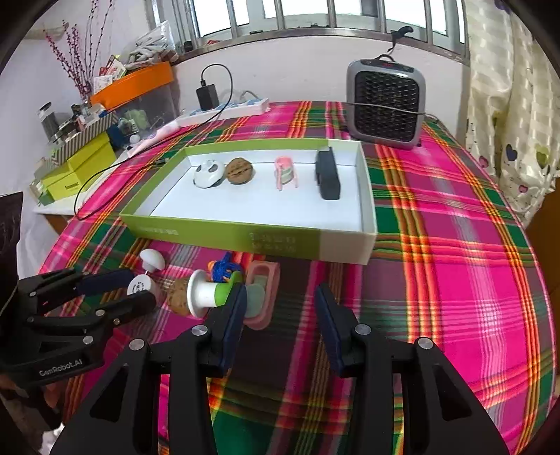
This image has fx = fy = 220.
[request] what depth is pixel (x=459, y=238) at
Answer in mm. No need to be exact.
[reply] 155
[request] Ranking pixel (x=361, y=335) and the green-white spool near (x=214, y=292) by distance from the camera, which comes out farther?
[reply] green-white spool near (x=214, y=292)
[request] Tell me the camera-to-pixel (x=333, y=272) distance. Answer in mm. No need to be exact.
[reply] 156
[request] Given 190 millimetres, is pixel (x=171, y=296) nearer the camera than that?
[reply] yes
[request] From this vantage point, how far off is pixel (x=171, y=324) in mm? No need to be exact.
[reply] 139
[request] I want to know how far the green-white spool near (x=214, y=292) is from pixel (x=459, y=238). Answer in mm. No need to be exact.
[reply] 220
